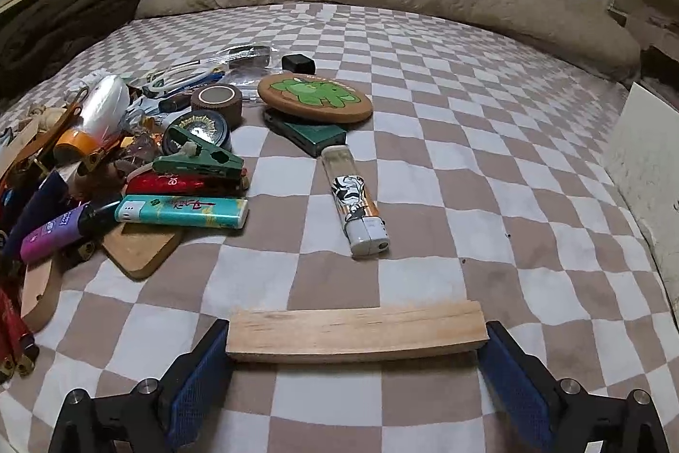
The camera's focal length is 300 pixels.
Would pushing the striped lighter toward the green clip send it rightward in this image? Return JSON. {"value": "no"}
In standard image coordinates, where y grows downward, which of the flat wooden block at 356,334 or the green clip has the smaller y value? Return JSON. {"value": "the green clip"}
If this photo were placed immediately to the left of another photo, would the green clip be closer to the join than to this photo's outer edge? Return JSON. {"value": "no"}
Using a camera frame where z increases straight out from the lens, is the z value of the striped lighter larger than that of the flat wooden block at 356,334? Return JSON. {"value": "yes"}
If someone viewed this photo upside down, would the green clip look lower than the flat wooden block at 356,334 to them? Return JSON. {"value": "yes"}
